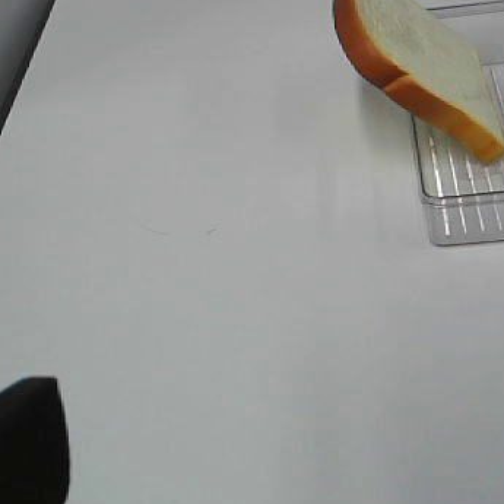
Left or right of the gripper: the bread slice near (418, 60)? Right, I think.
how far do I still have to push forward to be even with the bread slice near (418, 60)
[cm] The bread slice near (418, 60): 35.5 centimeters.
